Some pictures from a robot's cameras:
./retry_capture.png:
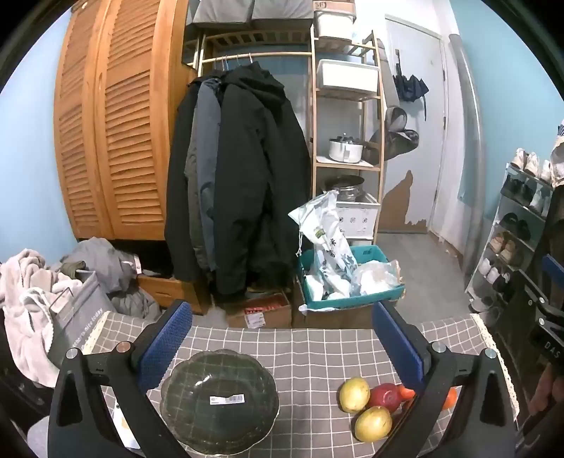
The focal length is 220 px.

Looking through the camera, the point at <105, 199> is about 69.7 centimetres away.
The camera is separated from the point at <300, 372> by 39.4 centimetres.
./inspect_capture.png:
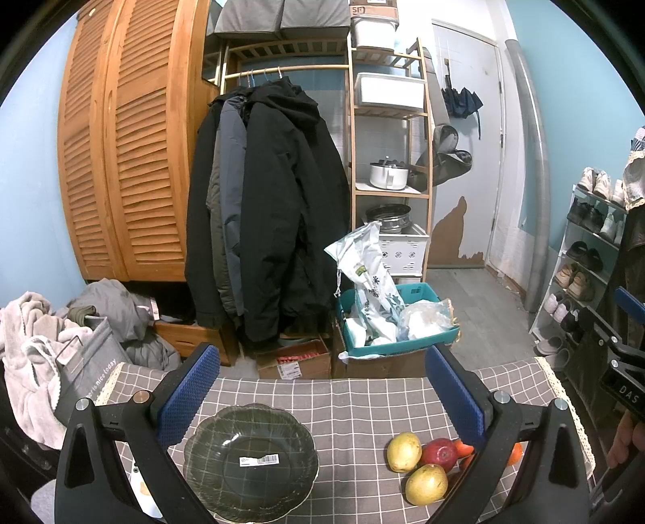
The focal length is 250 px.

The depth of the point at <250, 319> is 68.1 centimetres.
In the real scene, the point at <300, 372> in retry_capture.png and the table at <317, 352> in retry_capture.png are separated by 6.7 centimetres, point to point.
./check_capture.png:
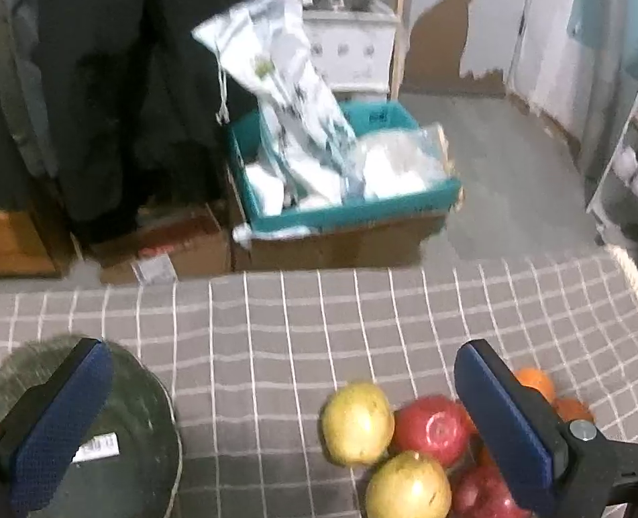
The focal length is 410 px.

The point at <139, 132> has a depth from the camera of 64.3 centimetres.
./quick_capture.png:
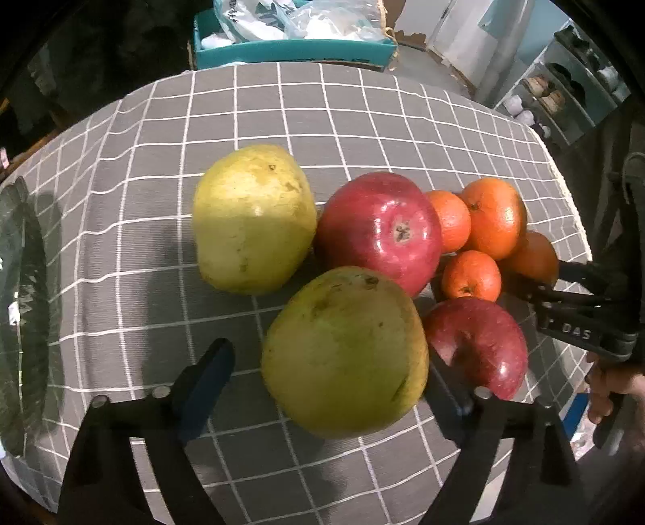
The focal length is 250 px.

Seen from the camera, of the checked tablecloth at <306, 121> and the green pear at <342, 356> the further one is the checked tablecloth.
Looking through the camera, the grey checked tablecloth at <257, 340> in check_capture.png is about 40.5 centimetres away.
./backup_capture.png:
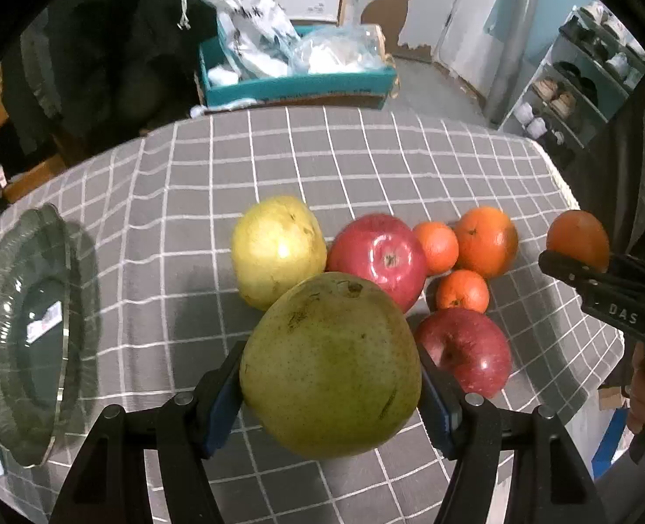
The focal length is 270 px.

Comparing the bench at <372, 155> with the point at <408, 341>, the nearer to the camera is the point at <408, 341>.
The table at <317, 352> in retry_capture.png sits 44.1 centimetres from the camera.
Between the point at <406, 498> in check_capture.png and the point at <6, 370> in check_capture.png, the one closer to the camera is the point at <406, 498> in check_capture.png.
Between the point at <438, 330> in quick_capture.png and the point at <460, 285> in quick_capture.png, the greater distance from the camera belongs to the point at <460, 285> in quick_capture.png.
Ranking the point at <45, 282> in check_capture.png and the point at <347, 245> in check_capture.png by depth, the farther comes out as the point at <45, 282> in check_capture.png.
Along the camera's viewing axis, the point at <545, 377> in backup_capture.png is 18.0 centimetres out.
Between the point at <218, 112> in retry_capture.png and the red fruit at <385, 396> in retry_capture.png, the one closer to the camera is the red fruit at <385, 396> in retry_capture.png.
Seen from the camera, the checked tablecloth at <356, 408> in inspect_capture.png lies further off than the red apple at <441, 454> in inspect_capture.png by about 14.2 centimetres.
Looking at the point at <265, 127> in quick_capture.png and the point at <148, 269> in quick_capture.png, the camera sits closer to the point at <148, 269> in quick_capture.png.
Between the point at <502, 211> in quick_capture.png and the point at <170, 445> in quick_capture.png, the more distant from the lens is the point at <502, 211> in quick_capture.png.
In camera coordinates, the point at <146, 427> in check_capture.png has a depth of 33.2 centimetres.
